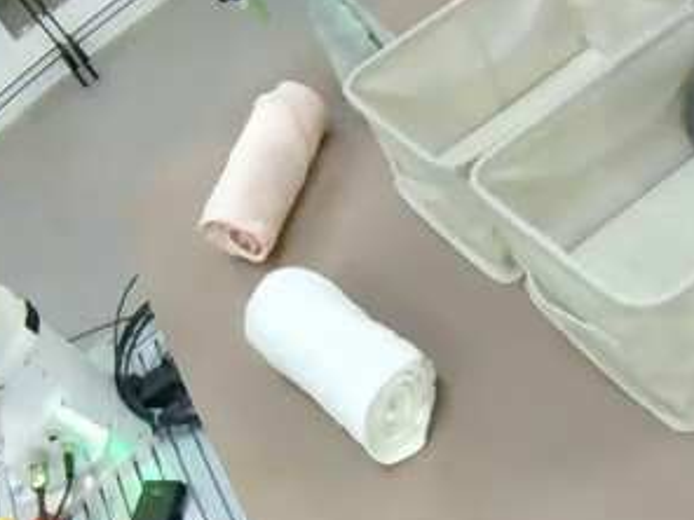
Q1. From where this photo was taken, how far away is the spot at pixel <116, 413>? Answer in inches. Reply in plain English.
A1. 42.1 inches or so.

Q2. Estimate the real-world distance between the spot at pixel <563, 493> and the spot at pixel <167, 5>. Answer in inches. Reply in plain English.
A2. Around 157.1 inches.

Q3. Can you tell how far the spot at pixel <563, 493> is from the camera? Answer in inches. Reply in plain English.
A3. About 22.6 inches from the camera.

Q4. Give me the depth of the spot at pixel <17, 502>. Answer in inches. Reply in plain English.
A4. About 42.1 inches.

Q5. How far into the scene is the spot at pixel <256, 315>, counting from the camera? Answer in inches. Reply in plain English.
A5. The depth is 29.9 inches.

Q6. is the camera less than 230 inches away from the spot at pixel <167, 5>
Reply YES or NO.
A6. YES

Q7. Is the spot at pixel <177, 130> more than 86 inches from where the picture was taken? Reply YES or NO.
A7. YES

Q8. Estimate how far from the lens the spot at pixel <22, 204> is. Answer in inches. Reply in plain English.
A8. Roughly 134.9 inches from the viewpoint.

